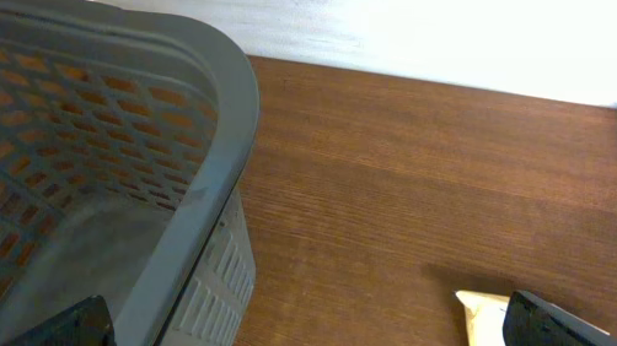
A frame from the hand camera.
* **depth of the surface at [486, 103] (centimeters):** 52
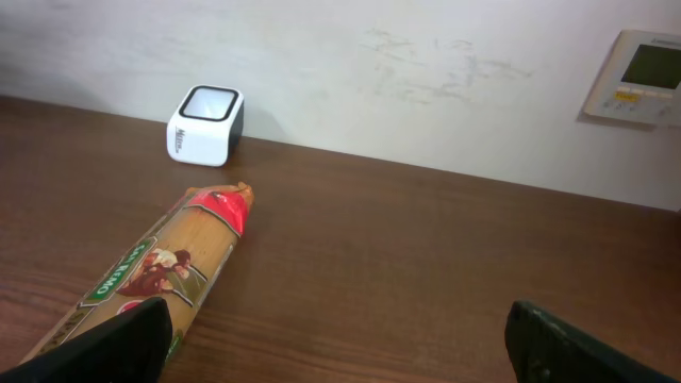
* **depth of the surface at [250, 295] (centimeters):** 31
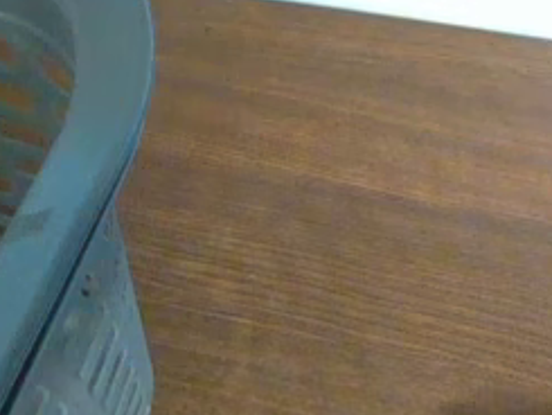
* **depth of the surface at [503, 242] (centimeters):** 46
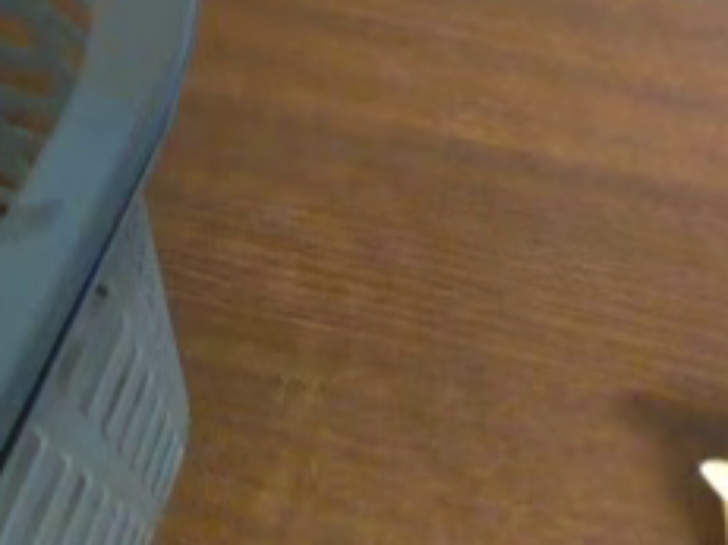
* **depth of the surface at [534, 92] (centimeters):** 49
